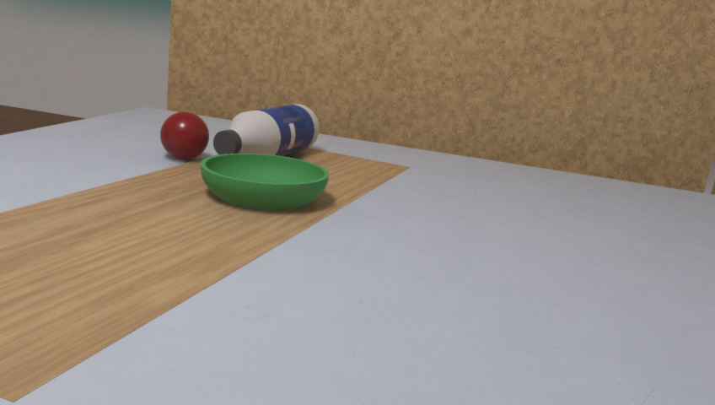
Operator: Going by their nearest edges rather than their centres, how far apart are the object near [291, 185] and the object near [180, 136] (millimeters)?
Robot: 79
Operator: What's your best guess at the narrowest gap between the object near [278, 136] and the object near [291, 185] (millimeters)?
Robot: 31
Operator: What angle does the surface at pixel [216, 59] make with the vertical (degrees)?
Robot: 0
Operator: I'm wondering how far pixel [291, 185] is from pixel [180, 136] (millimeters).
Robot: 212
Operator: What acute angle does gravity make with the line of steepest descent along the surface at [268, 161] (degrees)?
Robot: 9
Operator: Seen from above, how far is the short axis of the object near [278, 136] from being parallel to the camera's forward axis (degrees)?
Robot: 68
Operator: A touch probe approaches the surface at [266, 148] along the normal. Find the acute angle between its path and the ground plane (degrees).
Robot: 12
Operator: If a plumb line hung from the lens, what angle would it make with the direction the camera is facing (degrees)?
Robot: 75
